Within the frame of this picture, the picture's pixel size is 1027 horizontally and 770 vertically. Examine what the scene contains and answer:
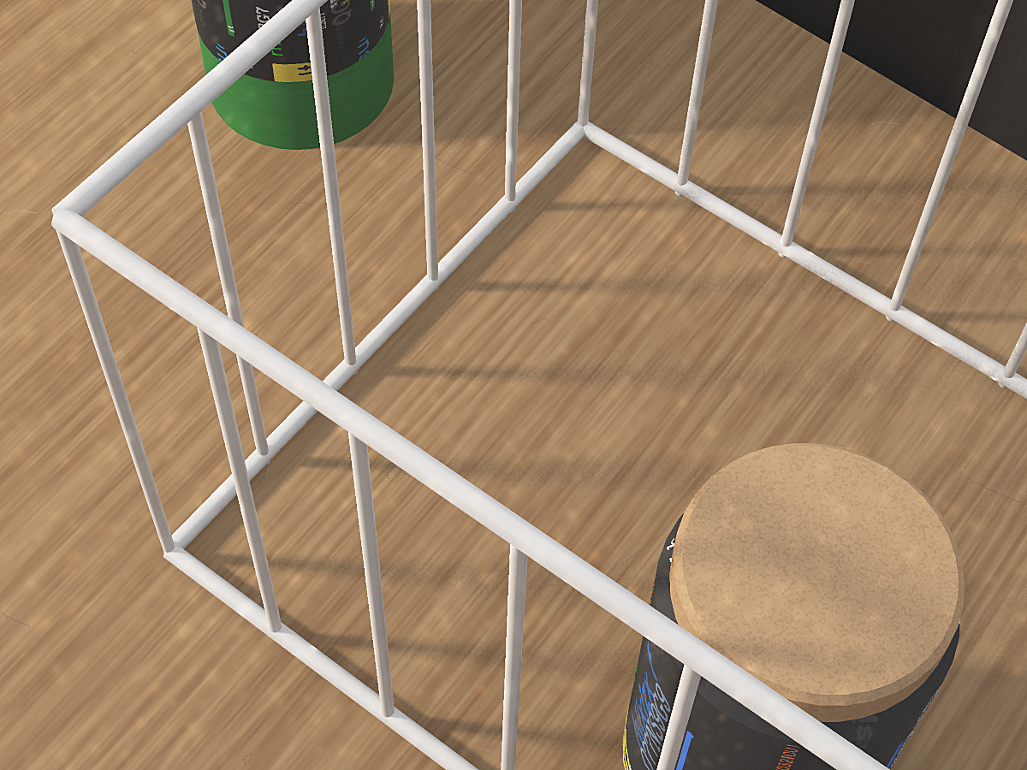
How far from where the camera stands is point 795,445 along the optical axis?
463mm

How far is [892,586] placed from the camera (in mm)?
441

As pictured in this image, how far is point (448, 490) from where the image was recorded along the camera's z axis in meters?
0.396

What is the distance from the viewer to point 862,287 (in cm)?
65.6

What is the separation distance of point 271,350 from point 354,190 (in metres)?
0.279

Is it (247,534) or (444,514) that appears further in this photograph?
(444,514)

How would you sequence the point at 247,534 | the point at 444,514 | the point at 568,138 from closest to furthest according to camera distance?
the point at 247,534 → the point at 444,514 → the point at 568,138

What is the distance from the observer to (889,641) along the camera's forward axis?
433 millimetres

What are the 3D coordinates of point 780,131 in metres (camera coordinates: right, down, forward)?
(0.108, -0.103, 0.705)

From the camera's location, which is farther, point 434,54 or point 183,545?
point 434,54

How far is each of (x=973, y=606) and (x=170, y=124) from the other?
319mm

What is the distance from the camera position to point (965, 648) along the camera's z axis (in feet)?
1.925

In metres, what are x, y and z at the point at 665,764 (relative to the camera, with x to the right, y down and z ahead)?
(0.038, 0.094, 0.431)

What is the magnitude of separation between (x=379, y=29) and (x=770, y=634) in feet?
1.080

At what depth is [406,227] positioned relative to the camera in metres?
0.676

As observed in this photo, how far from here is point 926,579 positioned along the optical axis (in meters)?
0.442

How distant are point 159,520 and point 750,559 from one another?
0.218 metres

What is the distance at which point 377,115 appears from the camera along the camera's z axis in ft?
2.311

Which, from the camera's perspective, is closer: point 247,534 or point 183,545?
point 247,534

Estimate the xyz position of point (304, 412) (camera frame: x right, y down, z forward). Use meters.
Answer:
(-0.075, 0.010, 0.622)

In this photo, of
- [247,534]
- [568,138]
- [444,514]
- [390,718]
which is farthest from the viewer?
[568,138]

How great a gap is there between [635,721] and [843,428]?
16.3 cm

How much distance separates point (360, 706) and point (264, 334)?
0.152m
